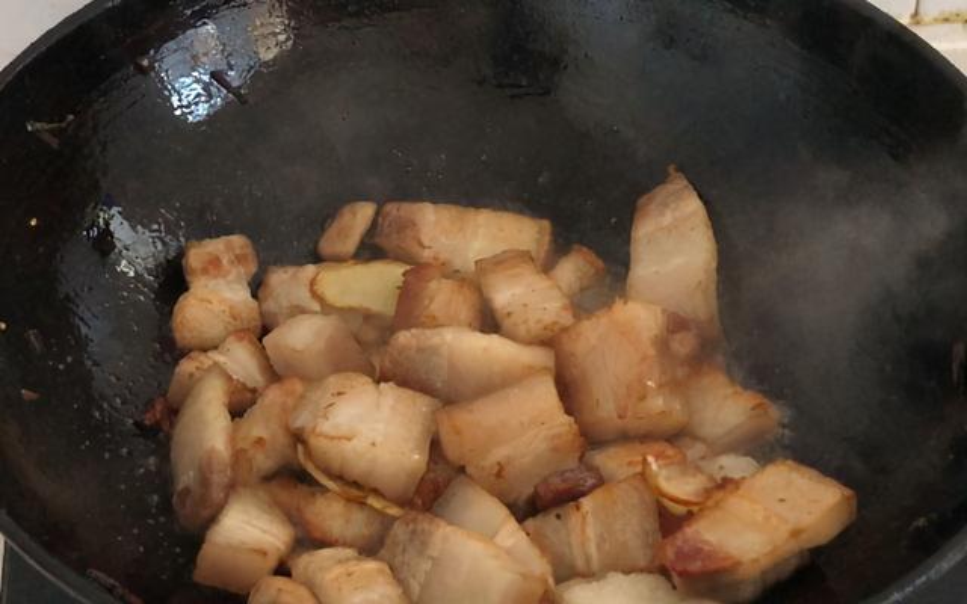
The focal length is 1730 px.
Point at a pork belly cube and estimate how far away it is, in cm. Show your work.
Location: (460, 361)
Endpoints: (380, 361), (553, 363)
Span in the image = sqrt((553 - 380)^2 + (363 - 361)^2) = 173 px
Physical span ≈ 4.5 cm
Distance = focal length * physical span / span in the image = 1730 * 4.5 / 173 = 45.0 cm
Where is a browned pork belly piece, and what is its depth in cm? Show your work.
Location: (457, 234)
Endpoints: (376, 231), (550, 239)
Span in the image = sqrt((550 - 376)^2 + (239 - 231)^2) = 174 px
Physical span ≈ 5.0 cm
Distance = focal length * physical span / span in the image = 1730 * 5.0 / 174 = 49.7 cm
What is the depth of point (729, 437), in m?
0.455
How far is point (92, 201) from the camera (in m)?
0.477
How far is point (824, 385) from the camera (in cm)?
46.1
